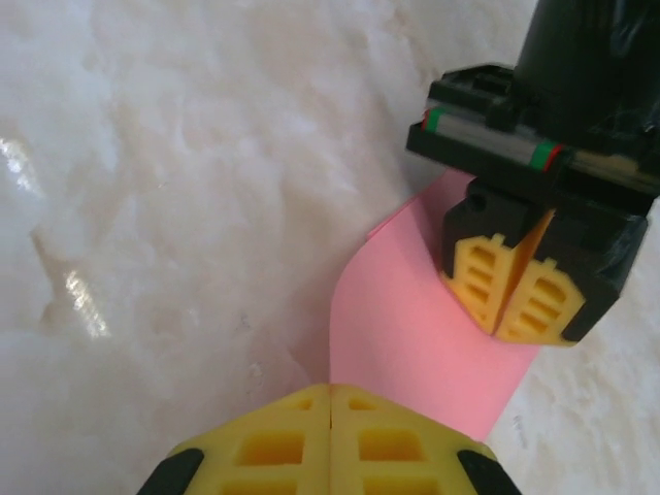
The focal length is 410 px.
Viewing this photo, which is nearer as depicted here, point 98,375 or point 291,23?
point 98,375

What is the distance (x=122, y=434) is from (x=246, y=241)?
0.216 ft

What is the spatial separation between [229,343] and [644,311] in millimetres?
282

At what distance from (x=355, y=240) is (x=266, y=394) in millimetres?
67

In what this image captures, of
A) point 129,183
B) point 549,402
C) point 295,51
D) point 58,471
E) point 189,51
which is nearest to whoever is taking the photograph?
point 58,471

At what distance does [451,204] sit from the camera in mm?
190

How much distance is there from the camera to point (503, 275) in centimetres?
14.3

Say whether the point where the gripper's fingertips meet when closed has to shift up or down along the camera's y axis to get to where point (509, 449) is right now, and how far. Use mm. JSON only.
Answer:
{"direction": "down", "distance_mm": 51}

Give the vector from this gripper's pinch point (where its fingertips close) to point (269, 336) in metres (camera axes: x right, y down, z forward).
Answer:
(-0.021, -0.008, 0.040)

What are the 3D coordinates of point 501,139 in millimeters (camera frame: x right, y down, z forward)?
(50, -33, 118)

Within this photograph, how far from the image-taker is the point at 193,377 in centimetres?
11.8

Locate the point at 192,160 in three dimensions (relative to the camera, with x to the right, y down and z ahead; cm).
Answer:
(-4.6, -3.0, 13.4)

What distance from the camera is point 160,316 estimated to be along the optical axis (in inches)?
4.61

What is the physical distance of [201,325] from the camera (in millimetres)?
122

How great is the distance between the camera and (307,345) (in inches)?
5.48

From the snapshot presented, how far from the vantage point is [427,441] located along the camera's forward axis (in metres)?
0.065

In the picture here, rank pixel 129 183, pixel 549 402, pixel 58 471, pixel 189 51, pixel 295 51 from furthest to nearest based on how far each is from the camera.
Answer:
pixel 549 402 > pixel 295 51 > pixel 189 51 > pixel 129 183 > pixel 58 471

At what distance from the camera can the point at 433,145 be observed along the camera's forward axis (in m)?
0.133

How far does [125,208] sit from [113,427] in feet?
0.198

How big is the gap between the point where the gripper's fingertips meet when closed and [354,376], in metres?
0.047

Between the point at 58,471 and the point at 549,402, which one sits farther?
the point at 549,402

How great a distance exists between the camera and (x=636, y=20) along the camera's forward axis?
0.091 metres

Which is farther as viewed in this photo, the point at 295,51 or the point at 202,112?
the point at 295,51

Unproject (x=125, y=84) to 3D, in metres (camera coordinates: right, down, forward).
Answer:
(-0.066, -0.054, 0.129)

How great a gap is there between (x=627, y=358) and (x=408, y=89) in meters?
0.209

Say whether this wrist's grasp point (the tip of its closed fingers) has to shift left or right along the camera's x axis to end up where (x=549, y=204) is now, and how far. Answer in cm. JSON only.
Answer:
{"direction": "right", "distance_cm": 6.2}

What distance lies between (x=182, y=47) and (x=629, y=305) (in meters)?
0.295
